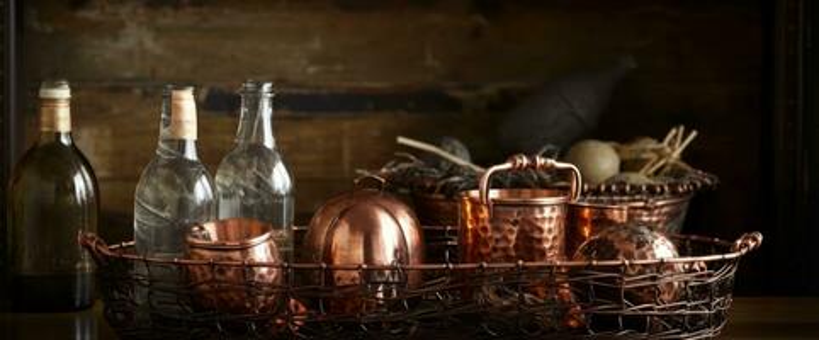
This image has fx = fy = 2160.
Across, is the copper pot at x=519, y=235 bigger than 0.28 m? Yes or no?
No
Not the length, the width: how wide is the small copper cup? Tell me briefly.
Something like 0.11 m.
Identify whichever of the small copper cup and the clear glass bottle at x=51, y=215 lies farther from the camera. Tell me briefly.
The clear glass bottle is more distant.
The copper pot at x=519, y=235: how long? Tell me briefly.
It's 0.20 m long.
